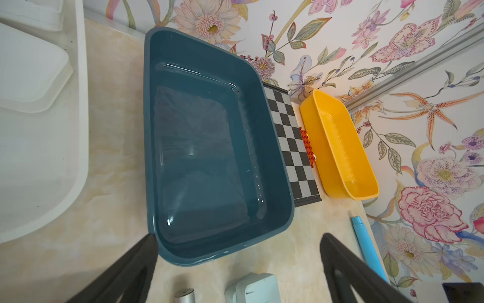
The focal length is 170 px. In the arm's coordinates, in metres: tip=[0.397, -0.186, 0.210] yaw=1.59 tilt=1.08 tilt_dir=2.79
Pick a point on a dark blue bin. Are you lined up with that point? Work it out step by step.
Dark blue bin: pixel (220, 202)
Where the gripper would land, going straight down: (164, 244)
Offset right in the image ≈ 0.088 m
Offset up in the image ≈ 0.062 m
Image right, in the arm's axes = (cos(yaw), sin(yaw)) = (cos(1.59), sin(1.59)) = (-0.019, 1.000)
Image up, in the arm's axes = (-sin(yaw), cos(yaw)) = (-1.000, -0.019)
Move = offset right × image right + offset up × image up = 0.088 × (-0.019, 1.000) + 0.062 × (-1.000, -0.019) = (-0.064, 0.087) m
New position = tip + move = (0.397, -0.186) + (-0.064, 0.087) = (0.333, -0.099) m
Length of the move = √((-0.064)² + 0.087²) = 0.108 m
Lined up (within 0.02 m)? 0.108 ≥ 0.02, so no
